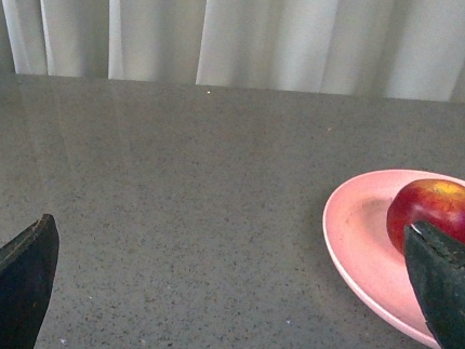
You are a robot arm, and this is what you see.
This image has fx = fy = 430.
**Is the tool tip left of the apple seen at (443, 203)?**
Yes.

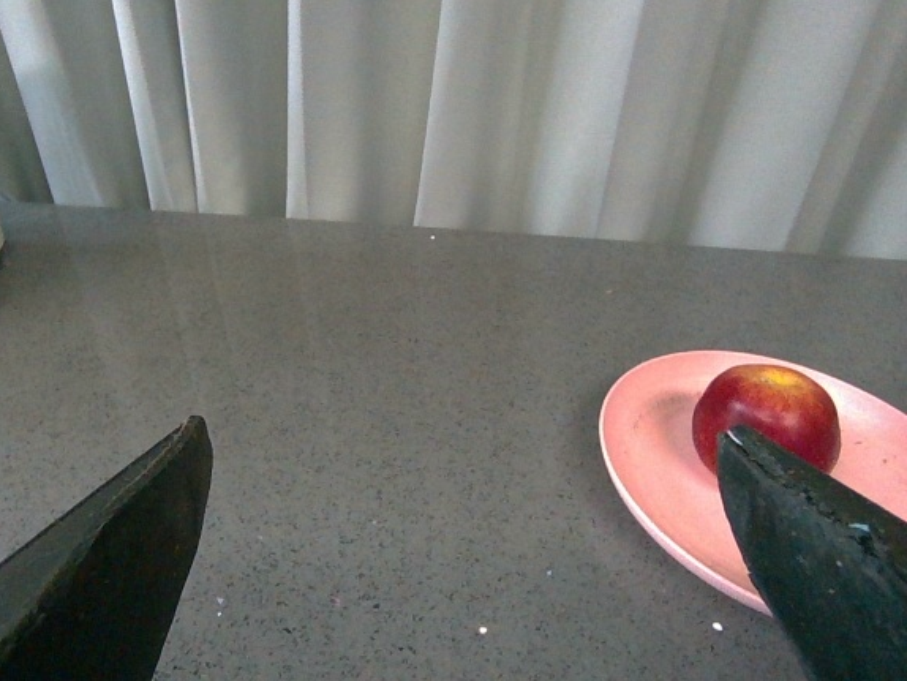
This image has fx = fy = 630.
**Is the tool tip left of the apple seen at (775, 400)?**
Yes.

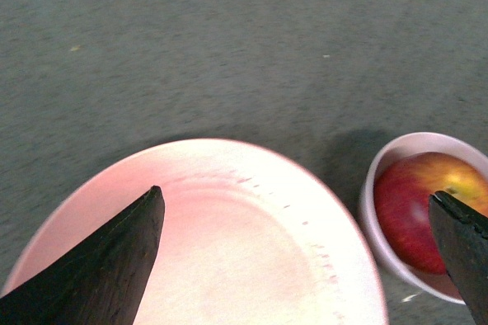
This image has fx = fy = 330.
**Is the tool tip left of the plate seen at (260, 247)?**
No.

